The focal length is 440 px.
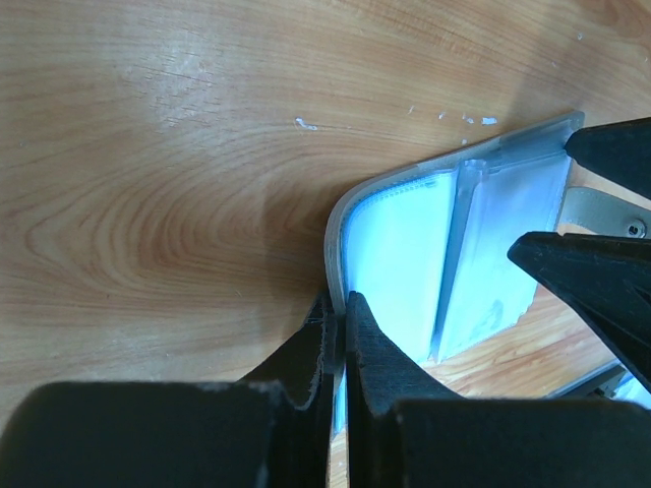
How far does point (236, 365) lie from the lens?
14.4cm

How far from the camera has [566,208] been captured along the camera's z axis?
0.209m

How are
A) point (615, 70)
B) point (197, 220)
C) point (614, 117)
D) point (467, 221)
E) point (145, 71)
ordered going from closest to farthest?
1. point (145, 71)
2. point (197, 220)
3. point (467, 221)
4. point (615, 70)
5. point (614, 117)

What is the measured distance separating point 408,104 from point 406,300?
7.3 centimetres

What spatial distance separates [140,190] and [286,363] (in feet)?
0.168

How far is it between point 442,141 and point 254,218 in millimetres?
72

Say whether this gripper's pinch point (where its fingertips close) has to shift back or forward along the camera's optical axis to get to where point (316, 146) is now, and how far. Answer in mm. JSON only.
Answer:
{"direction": "back", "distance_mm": 27}

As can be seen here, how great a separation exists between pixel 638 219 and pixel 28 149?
0.684 ft

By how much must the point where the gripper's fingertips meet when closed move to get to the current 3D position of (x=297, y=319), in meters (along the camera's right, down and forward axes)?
(-0.015, 0.007, 0.001)

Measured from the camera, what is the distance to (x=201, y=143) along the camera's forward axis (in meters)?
0.104

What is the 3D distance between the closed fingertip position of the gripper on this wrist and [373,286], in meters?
0.013

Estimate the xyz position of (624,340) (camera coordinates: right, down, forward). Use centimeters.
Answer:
(9.9, 3.2, 14.0)

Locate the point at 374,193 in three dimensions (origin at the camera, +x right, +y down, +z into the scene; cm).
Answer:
(1.6, -1.6, 13.7)

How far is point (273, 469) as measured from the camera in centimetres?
3.2

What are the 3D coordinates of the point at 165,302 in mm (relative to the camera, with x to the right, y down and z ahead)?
(-42, 16, 118)

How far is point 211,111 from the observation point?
0.333 feet

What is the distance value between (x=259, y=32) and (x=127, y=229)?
0.054 m

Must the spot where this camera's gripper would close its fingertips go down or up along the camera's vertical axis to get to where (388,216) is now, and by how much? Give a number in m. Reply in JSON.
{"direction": "up", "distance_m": 0.028}

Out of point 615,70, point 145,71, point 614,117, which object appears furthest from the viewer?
point 614,117

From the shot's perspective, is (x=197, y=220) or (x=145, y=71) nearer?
(x=145, y=71)

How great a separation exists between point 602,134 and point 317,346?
0.470 ft

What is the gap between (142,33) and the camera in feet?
0.285

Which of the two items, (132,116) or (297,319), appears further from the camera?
(297,319)

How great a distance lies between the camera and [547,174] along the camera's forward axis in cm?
18.3

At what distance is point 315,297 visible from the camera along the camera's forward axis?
0.491ft

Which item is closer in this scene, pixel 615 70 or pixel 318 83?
pixel 318 83

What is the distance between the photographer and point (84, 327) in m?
0.108
